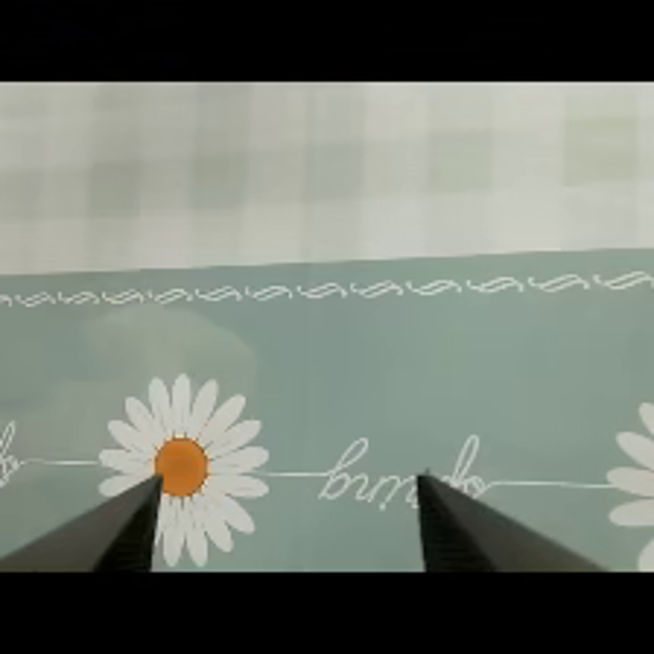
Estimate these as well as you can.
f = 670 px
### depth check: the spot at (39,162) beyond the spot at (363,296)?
yes

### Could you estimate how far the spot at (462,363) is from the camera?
about 39.6cm

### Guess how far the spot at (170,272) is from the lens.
about 45.9cm

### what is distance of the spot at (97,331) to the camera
about 47.0cm

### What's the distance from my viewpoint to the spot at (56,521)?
about 45.8cm

